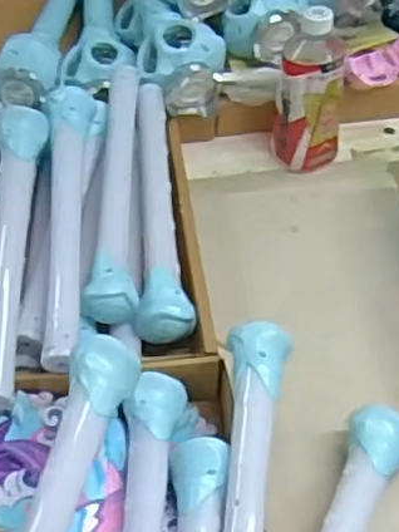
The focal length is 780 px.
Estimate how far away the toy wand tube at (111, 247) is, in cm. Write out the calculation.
Edge pixels: (116, 70), (116, 324)
Actual size ≈ 25.7 cm
Size in the image = 324 − 70 = 254 px
Depth = focal length × actual size / size in the image = 780 × 25.7 / 254 = 78.9 cm
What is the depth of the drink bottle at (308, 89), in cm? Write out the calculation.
Edge pixels: (317, 5), (301, 172)
Actual size ≈ 18.0 cm
Size in the image = √((317 − 301)² + (172 − 5)²) = 168 px
Depth = focal length × actual size / size in the image = 780 × 18.0 / 168 = 83.6 cm
